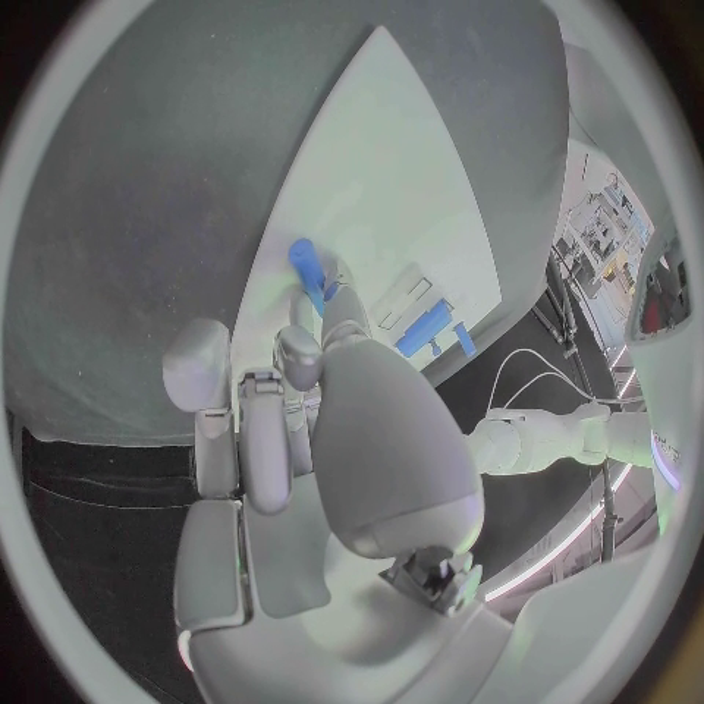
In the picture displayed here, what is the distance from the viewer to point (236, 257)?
98 mm

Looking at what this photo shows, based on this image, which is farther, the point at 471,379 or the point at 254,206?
the point at 471,379

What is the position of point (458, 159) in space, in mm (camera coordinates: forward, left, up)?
(90, -71, 97)

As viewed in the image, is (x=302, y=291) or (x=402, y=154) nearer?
(x=402, y=154)

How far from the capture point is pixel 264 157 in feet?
0.222

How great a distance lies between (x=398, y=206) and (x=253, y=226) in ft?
0.277

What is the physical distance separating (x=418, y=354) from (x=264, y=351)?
240mm

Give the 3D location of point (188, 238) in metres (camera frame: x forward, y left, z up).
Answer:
(0.076, 0.080, 0.046)

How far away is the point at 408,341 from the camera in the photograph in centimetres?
20.0

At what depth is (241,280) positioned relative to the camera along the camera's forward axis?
4.37 inches

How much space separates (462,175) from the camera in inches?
3.90

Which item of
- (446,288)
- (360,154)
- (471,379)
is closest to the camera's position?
(360,154)

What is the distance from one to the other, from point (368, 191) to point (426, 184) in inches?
1.54

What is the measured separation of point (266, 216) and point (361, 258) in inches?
2.58

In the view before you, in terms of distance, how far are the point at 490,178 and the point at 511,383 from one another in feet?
2.372

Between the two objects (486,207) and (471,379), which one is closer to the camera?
(486,207)

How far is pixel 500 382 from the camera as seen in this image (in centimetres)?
61.2

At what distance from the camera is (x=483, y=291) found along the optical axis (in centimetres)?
23.9

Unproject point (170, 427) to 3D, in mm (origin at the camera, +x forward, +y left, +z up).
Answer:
(218, 259, -91)

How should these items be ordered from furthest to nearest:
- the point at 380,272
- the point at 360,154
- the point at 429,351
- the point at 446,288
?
the point at 429,351 → the point at 446,288 → the point at 380,272 → the point at 360,154

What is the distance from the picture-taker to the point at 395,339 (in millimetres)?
204

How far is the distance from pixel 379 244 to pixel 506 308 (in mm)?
433

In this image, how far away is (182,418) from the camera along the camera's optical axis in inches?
8.30
